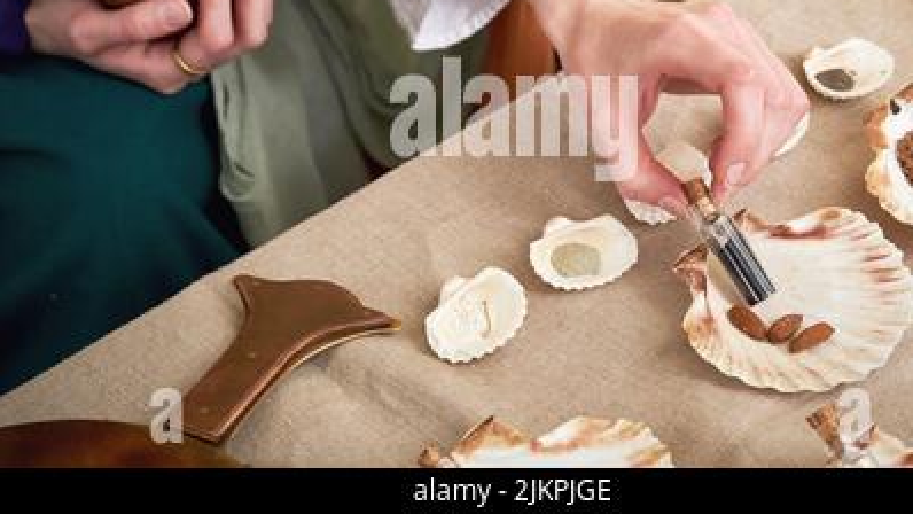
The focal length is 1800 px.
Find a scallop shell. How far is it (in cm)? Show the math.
Location: (553, 448)
Endpoints: (420, 455), (664, 446)
Span in pixels = sqrt((664 - 420)^2 + (455 - 446)^2) = 244 px
True span: about 11.3 cm
Distance from the camera = focal length * true span / span in pixels = 1800 * 11.3 / 244 = 83.4 cm
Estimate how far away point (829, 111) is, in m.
0.98
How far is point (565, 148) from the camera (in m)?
0.98
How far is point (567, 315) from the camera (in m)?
0.90
